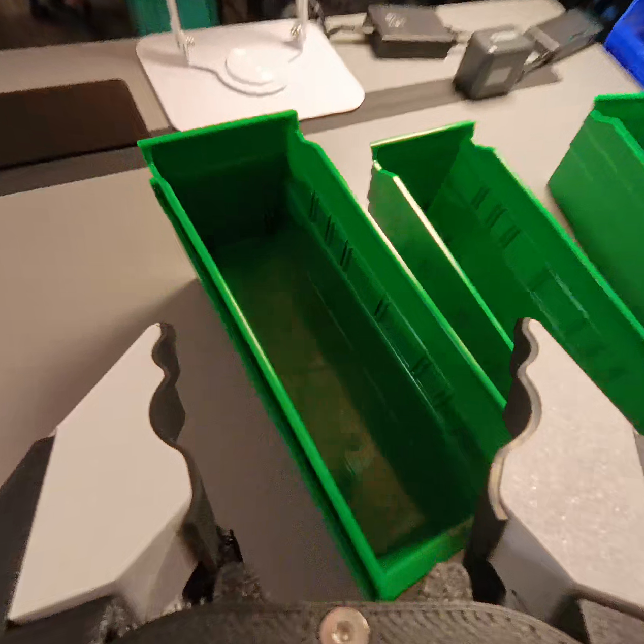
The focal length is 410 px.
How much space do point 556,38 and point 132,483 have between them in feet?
2.584

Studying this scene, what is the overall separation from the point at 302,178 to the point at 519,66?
410 millimetres

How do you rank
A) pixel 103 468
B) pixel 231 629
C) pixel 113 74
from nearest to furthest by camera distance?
pixel 231 629
pixel 103 468
pixel 113 74

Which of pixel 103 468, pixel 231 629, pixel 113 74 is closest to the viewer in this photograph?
pixel 231 629

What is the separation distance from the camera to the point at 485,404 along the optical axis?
8.43 inches

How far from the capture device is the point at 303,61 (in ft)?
1.739

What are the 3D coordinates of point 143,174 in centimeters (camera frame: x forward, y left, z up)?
(41.7, 17.0, 13.8)

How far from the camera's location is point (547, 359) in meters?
0.103

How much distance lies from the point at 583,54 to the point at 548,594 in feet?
2.716

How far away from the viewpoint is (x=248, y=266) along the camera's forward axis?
1.213 feet

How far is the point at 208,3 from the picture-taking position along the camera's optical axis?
5.732 feet

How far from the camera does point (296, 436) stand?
0.192 meters

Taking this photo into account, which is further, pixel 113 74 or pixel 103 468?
pixel 113 74

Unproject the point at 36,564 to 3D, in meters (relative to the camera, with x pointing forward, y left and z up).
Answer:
(0.061, 0.043, -0.037)

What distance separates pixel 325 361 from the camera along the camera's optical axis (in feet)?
1.114

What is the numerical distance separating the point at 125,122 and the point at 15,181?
0.119 m

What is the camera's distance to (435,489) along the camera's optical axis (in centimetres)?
29.5

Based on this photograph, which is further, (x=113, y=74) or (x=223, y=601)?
(x=113, y=74)

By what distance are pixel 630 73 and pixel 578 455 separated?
879 millimetres

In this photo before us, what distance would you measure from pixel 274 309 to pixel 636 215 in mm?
353

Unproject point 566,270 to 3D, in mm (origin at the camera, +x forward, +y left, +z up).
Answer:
(316, -192, 39)

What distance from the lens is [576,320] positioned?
318 mm
